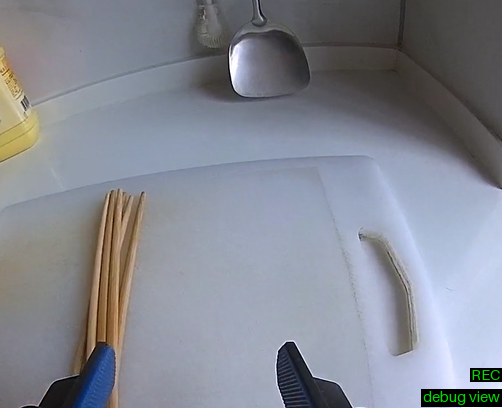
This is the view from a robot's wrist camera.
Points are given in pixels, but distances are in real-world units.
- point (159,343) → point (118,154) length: 0.237 meters.
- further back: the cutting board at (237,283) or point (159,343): The cutting board at (237,283).
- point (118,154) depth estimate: 0.357 meters.
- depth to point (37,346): 0.190 meters.
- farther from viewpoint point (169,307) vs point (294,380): Point (169,307).
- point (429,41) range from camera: 0.380 meters.
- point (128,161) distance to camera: 0.343 meters.
